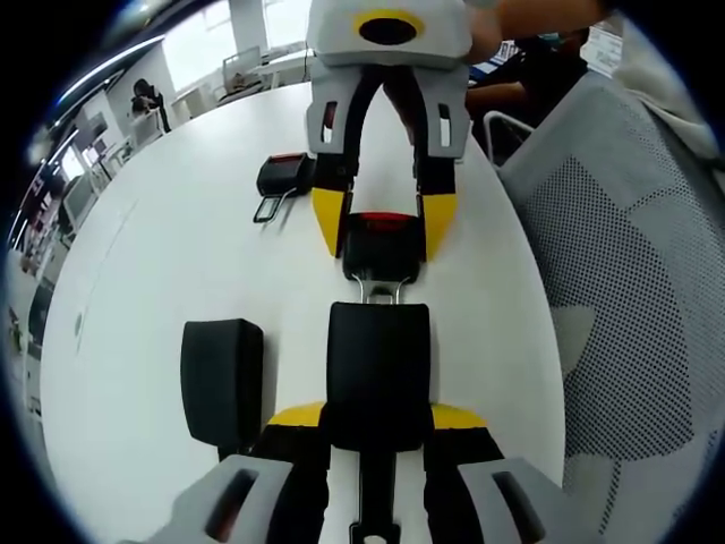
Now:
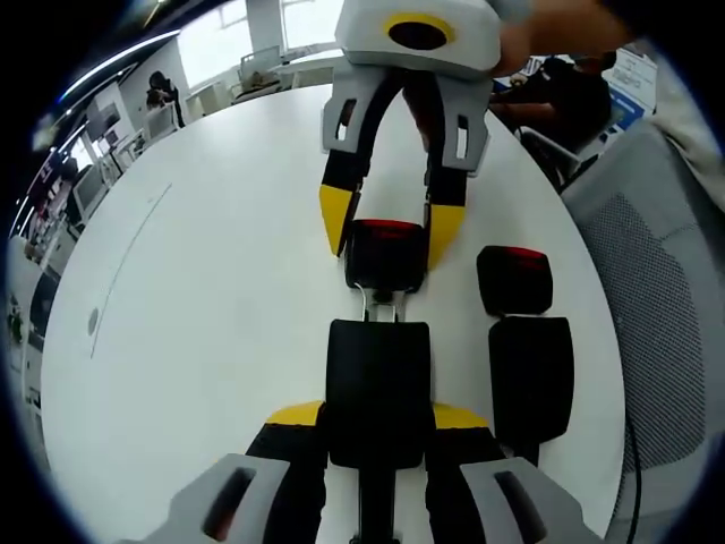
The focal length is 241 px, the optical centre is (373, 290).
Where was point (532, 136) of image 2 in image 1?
[503, 120]
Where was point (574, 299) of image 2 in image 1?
[482, 291]
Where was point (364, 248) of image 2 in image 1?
moved
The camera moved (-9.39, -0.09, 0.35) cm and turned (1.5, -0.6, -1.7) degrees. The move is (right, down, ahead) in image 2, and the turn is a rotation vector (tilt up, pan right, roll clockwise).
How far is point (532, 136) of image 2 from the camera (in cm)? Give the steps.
Same point in image 1: (503, 120)
Lens distortion: too large to triangulate
Estimated depth ≈ 53.7 cm
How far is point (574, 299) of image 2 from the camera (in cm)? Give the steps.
Same point in image 1: (482, 291)
Lens distortion: too large to triangulate
Estimated depth ≈ 15.2 cm
